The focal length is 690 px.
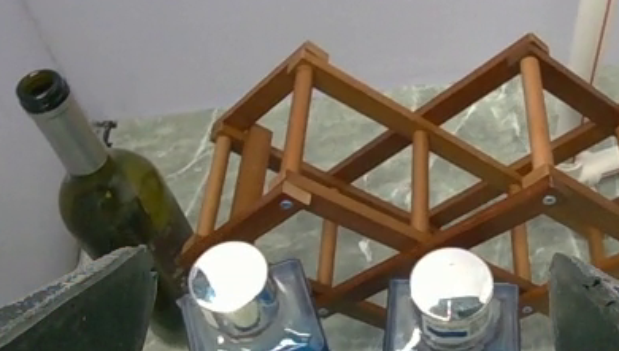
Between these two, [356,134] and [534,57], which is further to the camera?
[356,134]

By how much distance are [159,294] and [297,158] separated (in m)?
0.191

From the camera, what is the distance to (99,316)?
0.125m

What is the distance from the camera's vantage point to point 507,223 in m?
0.405

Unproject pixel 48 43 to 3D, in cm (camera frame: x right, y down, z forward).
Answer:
(-26.8, -13.6, 74.0)

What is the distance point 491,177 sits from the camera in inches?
21.72

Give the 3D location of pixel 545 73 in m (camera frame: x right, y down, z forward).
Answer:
(0.163, -0.070, 0.461)

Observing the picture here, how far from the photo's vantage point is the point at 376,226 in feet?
1.448

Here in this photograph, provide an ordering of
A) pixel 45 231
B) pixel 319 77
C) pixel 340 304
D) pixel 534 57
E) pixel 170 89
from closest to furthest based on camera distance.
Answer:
1. pixel 534 57
2. pixel 319 77
3. pixel 340 304
4. pixel 45 231
5. pixel 170 89

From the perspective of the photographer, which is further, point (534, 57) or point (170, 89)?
point (170, 89)

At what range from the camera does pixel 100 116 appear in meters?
0.824

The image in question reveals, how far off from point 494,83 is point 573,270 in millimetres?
368

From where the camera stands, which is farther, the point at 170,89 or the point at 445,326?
the point at 170,89

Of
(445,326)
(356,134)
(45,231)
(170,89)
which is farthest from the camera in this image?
(170,89)

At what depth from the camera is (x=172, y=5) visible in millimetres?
703

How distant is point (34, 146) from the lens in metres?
0.686

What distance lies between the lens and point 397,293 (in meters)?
0.308

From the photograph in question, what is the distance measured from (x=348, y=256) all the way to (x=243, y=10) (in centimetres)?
27.1

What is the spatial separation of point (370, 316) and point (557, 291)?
42.1cm

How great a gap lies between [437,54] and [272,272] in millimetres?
486

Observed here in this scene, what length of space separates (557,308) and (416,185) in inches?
13.85

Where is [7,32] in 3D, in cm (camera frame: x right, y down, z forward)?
(-27.6, -13.2, 66.2)

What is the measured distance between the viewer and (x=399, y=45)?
2.416 feet
